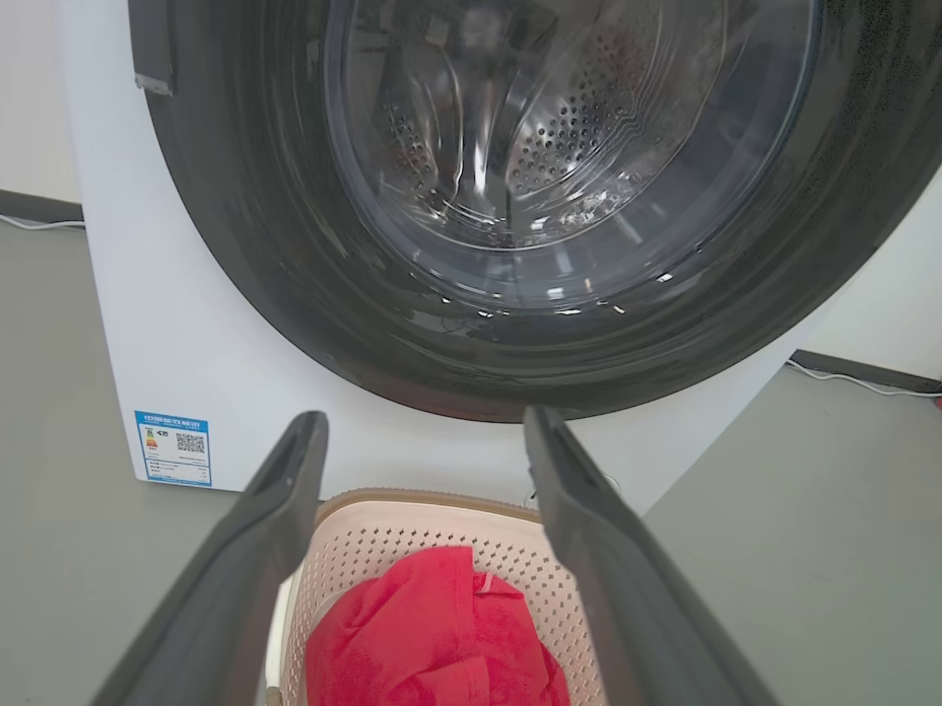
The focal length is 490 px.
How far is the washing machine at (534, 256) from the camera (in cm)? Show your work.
Physical size ≈ 56.7 cm
Opposite edges: (91, 256), (870, 256)
Size in pixels = 870 − 91 = 779 px
Distance = focal length × physical size ÷ size in pixels = 490 × 56.7 ÷ 779 = 35.7 cm
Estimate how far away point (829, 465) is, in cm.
91.6
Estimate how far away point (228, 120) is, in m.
0.288
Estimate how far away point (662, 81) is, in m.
0.325
